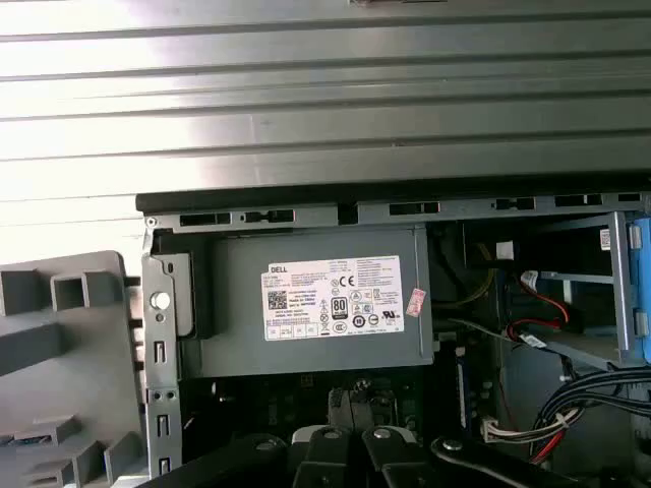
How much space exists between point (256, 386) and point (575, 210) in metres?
0.284

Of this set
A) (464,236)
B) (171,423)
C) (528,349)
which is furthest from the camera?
(528,349)

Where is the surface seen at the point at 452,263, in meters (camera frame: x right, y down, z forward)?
(0.120, 0.013, 0.379)

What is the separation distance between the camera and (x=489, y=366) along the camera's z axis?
368mm

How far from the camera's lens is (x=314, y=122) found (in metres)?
0.384

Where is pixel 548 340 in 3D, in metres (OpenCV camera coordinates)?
(0.164, 0.066, 0.292)

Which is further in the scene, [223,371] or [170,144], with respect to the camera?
[170,144]

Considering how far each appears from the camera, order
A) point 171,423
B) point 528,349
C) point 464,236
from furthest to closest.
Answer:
point 528,349
point 464,236
point 171,423

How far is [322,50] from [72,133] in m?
0.252

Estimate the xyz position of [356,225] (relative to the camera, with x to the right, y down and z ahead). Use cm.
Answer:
(1.8, -1.3, 21.9)

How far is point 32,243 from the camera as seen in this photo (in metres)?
0.376

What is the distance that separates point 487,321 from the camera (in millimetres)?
367

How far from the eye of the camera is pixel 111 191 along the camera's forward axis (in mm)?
379

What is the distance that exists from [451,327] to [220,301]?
0.757 ft

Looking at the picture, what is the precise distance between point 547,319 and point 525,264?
4.5 centimetres

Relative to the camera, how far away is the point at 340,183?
0.700ft

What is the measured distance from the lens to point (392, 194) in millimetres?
215

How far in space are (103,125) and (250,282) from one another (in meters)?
0.269

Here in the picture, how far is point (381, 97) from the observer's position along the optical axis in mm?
385

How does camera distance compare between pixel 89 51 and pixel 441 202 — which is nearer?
pixel 441 202

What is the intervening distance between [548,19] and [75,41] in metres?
0.457

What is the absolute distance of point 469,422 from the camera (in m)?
0.341
